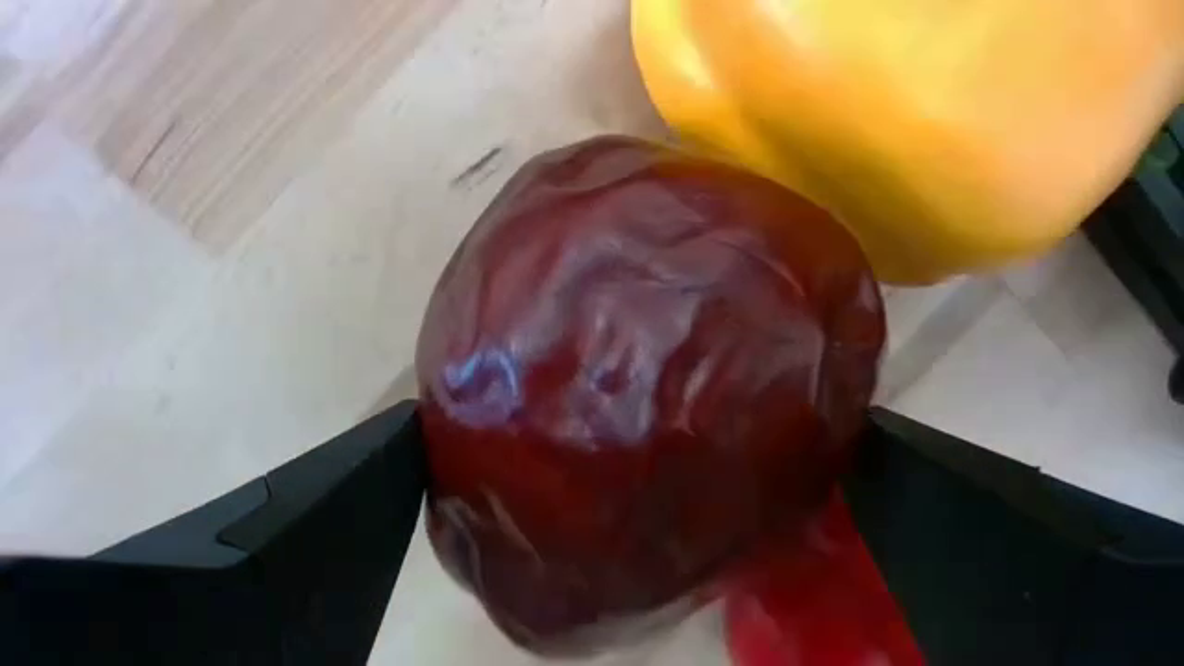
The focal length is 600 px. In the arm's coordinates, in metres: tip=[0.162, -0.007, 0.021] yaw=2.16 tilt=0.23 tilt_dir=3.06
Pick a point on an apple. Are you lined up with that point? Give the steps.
Apple: pixel (646, 378)
Going straight down, the gripper lands at: (646, 434)
Error right in the image ≈ -0.006 m
Error up in the image ≈ 0.017 m
Image right, in the arm's axes = (cos(yaw), sin(yaw)) = (cos(2.16), sin(2.16)) = (-0.556, 0.831)
Image up, in the arm's axes = (-sin(yaw), cos(yaw)) = (-0.831, -0.556)
Move = error right × image right + error up × image up = -0.006 × (-0.556, 0.831) + 0.017 × (-0.831, -0.556) = (-0.011, -0.014) m
New position = tip + move = (0.162, -0.007) + (-0.011, -0.014) = (0.151, -0.021) m
Distance to move = √((-0.011)² + (-0.014)²) = 0.018 m
Lined up (within 0.02 m)? 0.018 < 0.02, so yes
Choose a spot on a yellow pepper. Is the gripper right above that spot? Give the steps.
Yellow pepper: pixel (909, 111)
Going straight down, the gripper lands at: (646, 434)
Error right in the image ≈ 0.033 m
Error up in the image ≈ 0.053 m
Image right, in the arm's axes = (cos(yaw), sin(yaw)) = (cos(2.16), sin(2.16)) = (-0.556, 0.831)
Image up, in the arm's axes = (-sin(yaw), cos(yaw)) = (-0.831, -0.556)
Move = error right × image right + error up × image up = 0.033 × (-0.556, 0.831) + 0.053 × (-0.831, -0.556) = (-0.062, -0.002) m
New position = tip + move = (0.162, -0.007) + (-0.062, -0.002) = (0.100, -0.009) m
Distance to move = √((-0.062)² + (-0.002)²) = 0.062 m
Lined up (within 0.02 m)? 0.062 ≥ 0.02, so no
